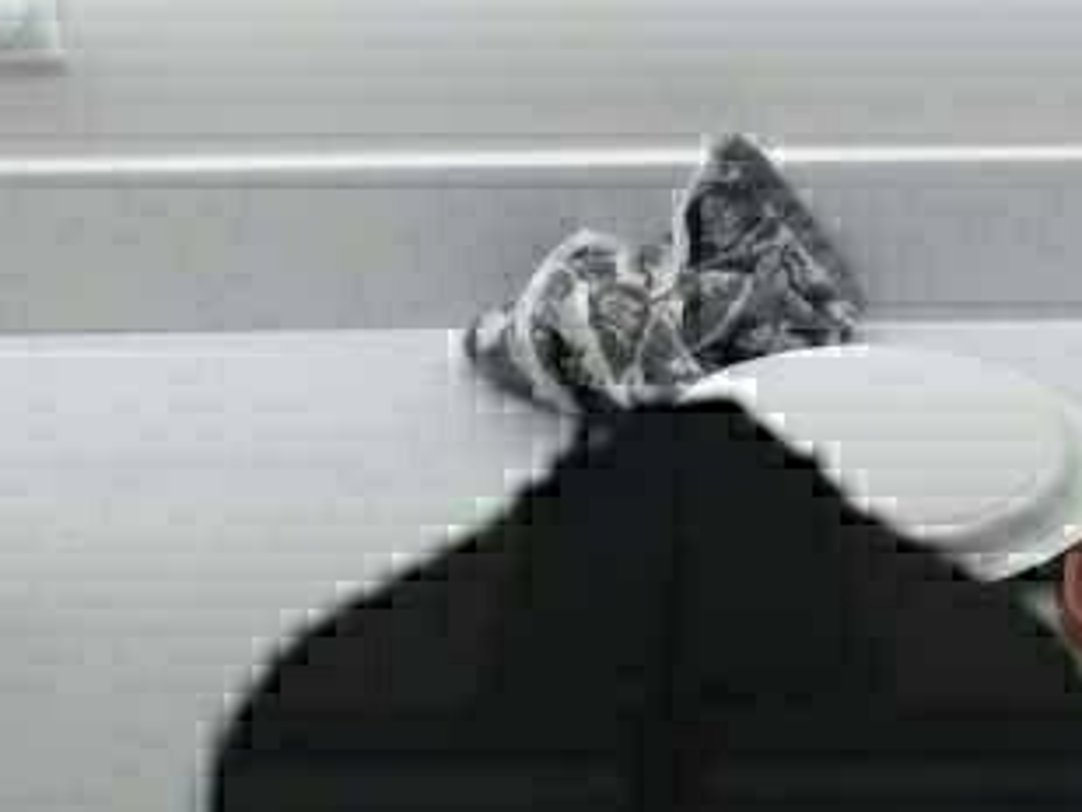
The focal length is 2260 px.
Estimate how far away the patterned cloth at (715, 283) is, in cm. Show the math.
Actual size ≈ 16.9 cm
Endpoints: (535, 399), (815, 220)
Size in pixels = √((815 − 535)² + (399 − 220)²) = 332 px
Depth = focal length × actual size / size in pixels = 2260 × 16.9 / 332 = 115.0 cm
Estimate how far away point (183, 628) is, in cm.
98.6
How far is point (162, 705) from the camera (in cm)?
93.5
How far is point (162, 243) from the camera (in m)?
1.187
